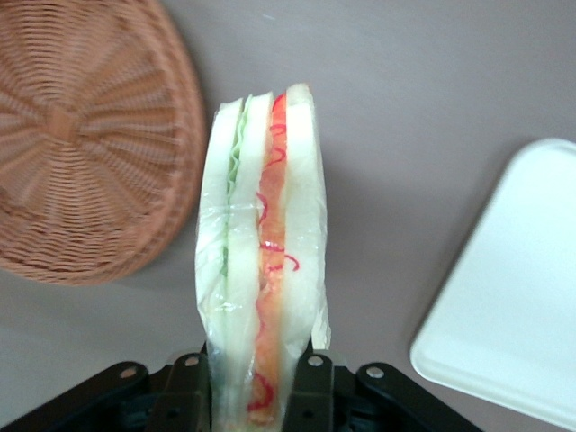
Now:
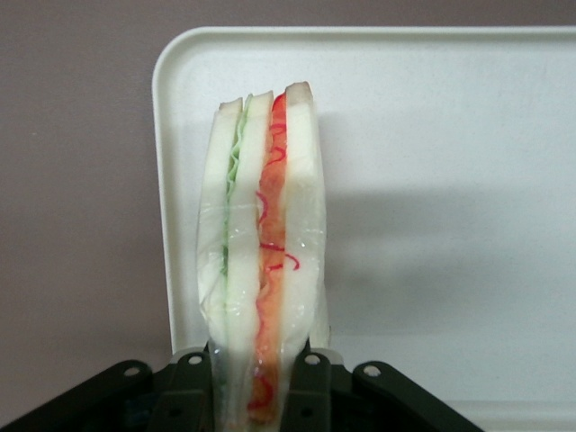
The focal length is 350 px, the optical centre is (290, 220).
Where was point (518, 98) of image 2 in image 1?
out of view
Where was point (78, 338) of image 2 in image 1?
[357, 290]
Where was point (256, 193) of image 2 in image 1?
moved
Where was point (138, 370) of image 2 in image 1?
on the gripper
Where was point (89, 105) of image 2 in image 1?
[453, 152]
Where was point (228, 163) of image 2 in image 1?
moved
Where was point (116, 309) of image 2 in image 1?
[393, 280]
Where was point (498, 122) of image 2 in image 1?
out of view
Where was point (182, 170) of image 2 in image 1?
[491, 214]
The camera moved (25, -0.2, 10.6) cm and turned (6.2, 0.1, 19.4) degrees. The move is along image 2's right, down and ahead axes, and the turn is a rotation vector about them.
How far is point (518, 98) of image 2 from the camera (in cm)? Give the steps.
Match in image 1: out of view, so can't triangulate
Estimated depth ~ 21.1 cm
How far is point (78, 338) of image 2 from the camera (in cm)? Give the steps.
Match in image 1: (357, 290)
Lens distortion: small
Without the rotation = (357, 290) rotated by (-6.2, -0.1, -19.4) degrees = (384, 303)
Shift in x = 384 - 78 = 306 px
Pixels from centre = 384 - 290 = 94 px
Depth = (focal length * move right - pixels from centre * move ahead) / shift = (350 * 25 - 94 * 10.6) / 306 = (8750 - 996.4) / 306 = 7753.6 / 306 = 25.3 cm
